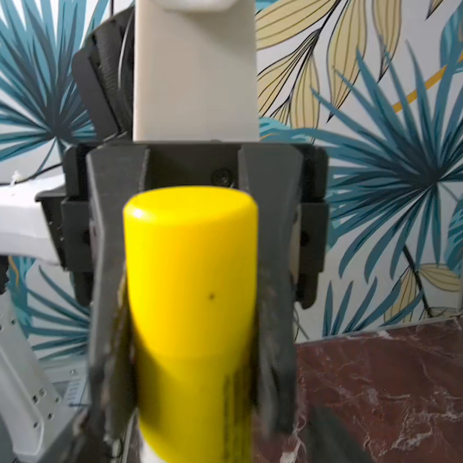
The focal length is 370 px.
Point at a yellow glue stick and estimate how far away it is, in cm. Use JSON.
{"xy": [190, 229], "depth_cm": 5.9}
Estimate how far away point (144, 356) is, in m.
0.067
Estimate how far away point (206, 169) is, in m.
0.126
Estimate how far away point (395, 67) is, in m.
0.627
